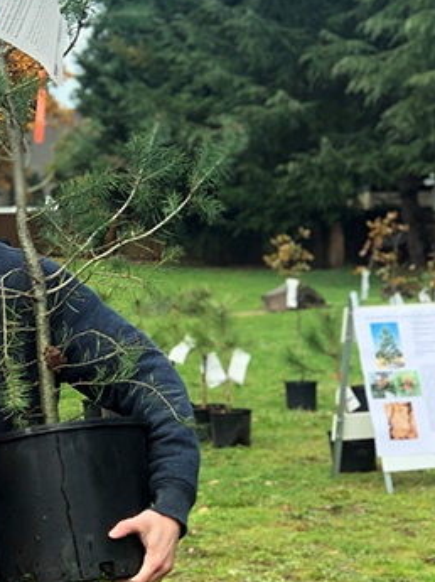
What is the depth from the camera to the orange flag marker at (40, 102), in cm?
258.6
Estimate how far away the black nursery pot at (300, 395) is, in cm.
1116.4
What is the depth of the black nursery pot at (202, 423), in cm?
953.9
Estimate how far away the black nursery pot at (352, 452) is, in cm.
836.7
